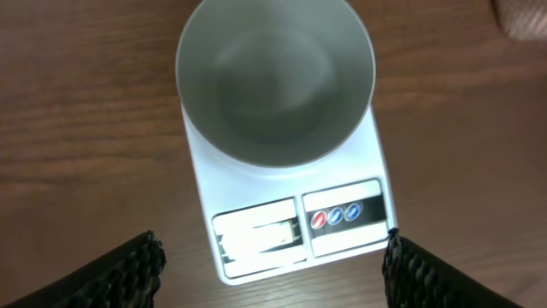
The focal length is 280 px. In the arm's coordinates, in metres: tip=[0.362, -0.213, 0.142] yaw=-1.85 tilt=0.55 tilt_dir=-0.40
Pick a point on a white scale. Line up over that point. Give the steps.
White scale: at (262, 202)
Going straight down, the gripper lands at: (261, 210)
Gap right in the picture ≈ 0.000 m
Gap up in the picture ≈ 0.006 m
Picture right, in the arm's axes = (cos(yaw), sin(yaw)) = (cos(-1.85), sin(-1.85)) = (-0.276, -0.961)
Picture up, in the arm's axes = (-sin(yaw), cos(yaw)) = (0.961, -0.276)
Move = gap right · picture right + gap up · picture up = 0.000 · (-0.276, -0.961) + 0.006 · (0.961, -0.276) = (0.006, -0.002) m
Target = tip + move = (0.362, -0.213) + (0.006, -0.002) = (0.368, -0.215) m
Length of the move = √(0.006² + (-0.002)²) = 0.006 m
Lined up before the move (within 0.02 m)? 0.006 < 0.02, so yes
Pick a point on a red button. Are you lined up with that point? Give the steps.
Red button: at (320, 216)
Going straight down, the gripper lands at: (261, 210)
Gap right in the picture ≈ 0.047 m
Gap up in the picture ≈ -0.005 m
Picture right, in the arm's axes = (cos(yaw), sin(yaw)) = (cos(-1.85), sin(-1.85)) = (-0.276, -0.961)
Picture up, in the arm's axes = (-sin(yaw), cos(yaw)) = (0.961, -0.276)
Move = gap right · picture right + gap up · picture up = 0.047 · (-0.276, -0.961) + (-0.005) · (0.961, -0.276) = (-0.018, -0.044) m
Target = tip + move = (0.362, -0.213) + (-0.018, -0.044) = (0.344, -0.257) m
Length of the move = √((-0.018)² + (-0.044)²) = 0.048 m
Lined up (within 0.02 m)? 0.048 ≥ 0.02, so no
